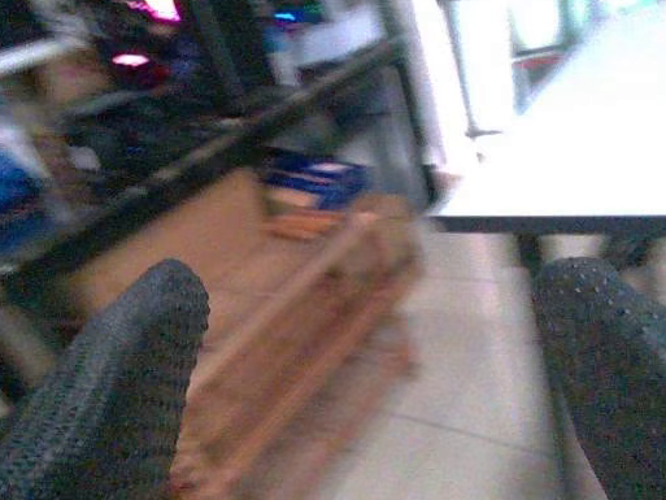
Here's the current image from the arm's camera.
> Can you tell how far the spot at pixel (81, 220) is from the camera? Use a full sentence.
In camera coordinates, the spot at pixel (81, 220) has a depth of 892 mm.
> Is the spot at pixel (292, 388) out past 700 mm from the camera?
yes
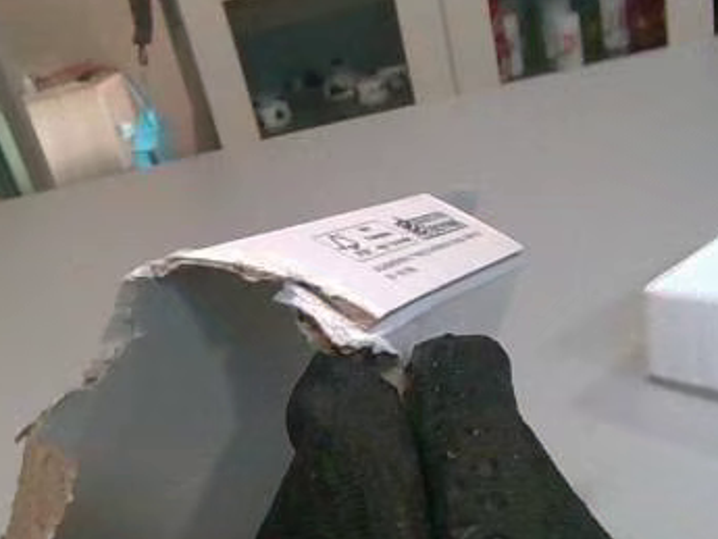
> Can you tell how far the white label at pixel (390, 248) is from the camera? Use a full sentence.
In camera coordinates, the white label at pixel (390, 248) has a depth of 130 mm.
> Is the spot at pixel (650, 512) out past 98 mm from the camera?
yes
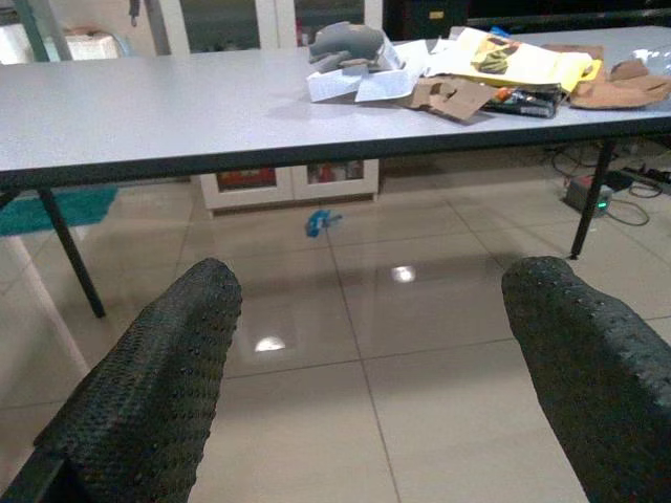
> Can you tell how far the spot at pixel (216, 343) is from the camera? Use a full sentence.
In camera coordinates, the spot at pixel (216, 343) has a depth of 87 mm.
> Is the small blue scrap at pixel (320, 223) out past 3000 mm from the camera?
no
